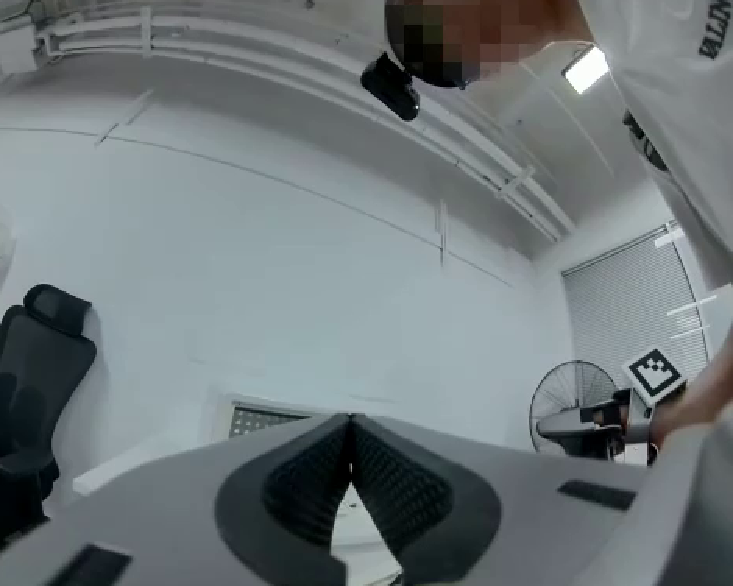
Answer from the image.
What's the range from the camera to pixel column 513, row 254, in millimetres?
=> 2177 mm
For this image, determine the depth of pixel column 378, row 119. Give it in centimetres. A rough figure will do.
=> 138 cm
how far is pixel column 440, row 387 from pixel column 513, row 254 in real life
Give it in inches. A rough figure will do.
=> 65 in
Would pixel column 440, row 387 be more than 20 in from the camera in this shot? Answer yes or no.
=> yes
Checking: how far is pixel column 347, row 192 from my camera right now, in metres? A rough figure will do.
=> 1.47 m
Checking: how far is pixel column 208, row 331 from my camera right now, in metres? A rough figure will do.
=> 0.87 m
